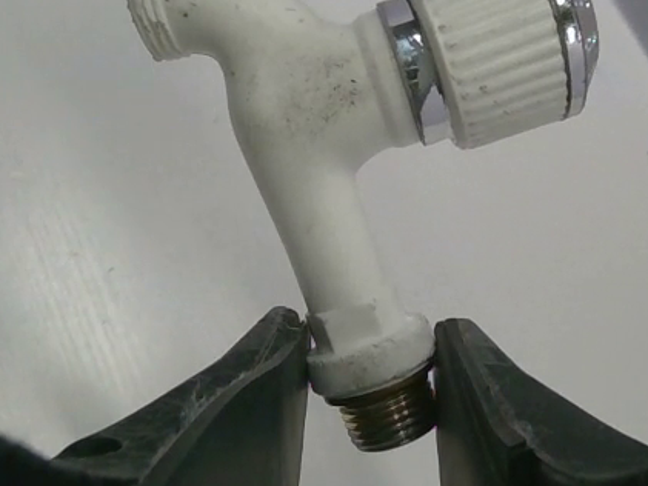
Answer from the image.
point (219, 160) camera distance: 37.6 cm.
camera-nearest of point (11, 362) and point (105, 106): Point (11, 362).
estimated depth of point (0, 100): 34.5 cm.
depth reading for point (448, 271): 40.4 cm.
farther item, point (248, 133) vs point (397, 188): Point (397, 188).
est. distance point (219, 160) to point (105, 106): 6.5 cm.
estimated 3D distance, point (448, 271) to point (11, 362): 23.9 cm.
